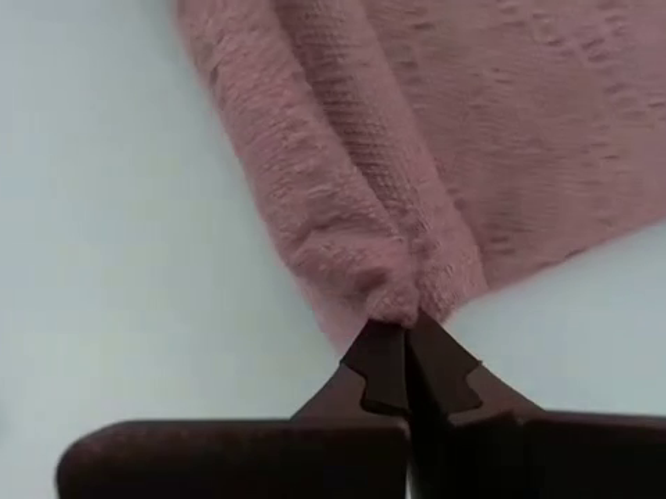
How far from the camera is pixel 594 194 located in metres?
0.161

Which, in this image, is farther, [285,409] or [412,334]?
[285,409]

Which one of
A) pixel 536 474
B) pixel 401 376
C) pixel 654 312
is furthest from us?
pixel 654 312

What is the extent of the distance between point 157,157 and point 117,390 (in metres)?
0.101

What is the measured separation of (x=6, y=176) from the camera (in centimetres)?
21.2

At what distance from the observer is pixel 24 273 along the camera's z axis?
0.205m

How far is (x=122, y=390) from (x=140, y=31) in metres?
0.159

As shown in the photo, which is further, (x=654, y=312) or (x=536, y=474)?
(x=654, y=312)

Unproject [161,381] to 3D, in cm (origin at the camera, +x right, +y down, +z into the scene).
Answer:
(-7.0, 5.5, 18.7)

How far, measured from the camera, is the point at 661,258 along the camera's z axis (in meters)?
0.166

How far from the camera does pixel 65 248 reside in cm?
20.2

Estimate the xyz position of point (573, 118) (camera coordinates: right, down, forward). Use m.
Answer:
(0.090, -0.049, 0.163)

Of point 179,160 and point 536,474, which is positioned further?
point 179,160

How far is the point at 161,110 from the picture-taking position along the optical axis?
0.656 feet

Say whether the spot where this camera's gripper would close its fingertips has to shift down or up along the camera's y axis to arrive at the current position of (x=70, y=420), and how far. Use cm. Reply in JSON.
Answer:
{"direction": "down", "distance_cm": 5.3}

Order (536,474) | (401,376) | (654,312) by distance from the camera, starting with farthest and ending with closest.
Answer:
(654,312), (401,376), (536,474)

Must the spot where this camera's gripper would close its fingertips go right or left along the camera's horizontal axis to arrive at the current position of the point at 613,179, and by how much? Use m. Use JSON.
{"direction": "right", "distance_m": 0.089}

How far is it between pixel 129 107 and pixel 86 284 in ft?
0.265

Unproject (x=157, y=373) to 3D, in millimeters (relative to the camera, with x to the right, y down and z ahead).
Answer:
(-72, 51, 187)

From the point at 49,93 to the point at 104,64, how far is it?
30 millimetres

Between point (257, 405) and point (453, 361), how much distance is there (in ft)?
0.396

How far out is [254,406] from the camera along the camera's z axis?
6.96 inches

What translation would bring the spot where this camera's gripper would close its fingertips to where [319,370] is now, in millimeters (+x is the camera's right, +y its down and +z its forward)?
(-20, 28, 65)

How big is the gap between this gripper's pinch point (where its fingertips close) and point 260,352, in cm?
8.5

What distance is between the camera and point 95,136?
8.06 inches

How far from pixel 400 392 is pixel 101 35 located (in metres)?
0.219

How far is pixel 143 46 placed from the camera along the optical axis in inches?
8.07
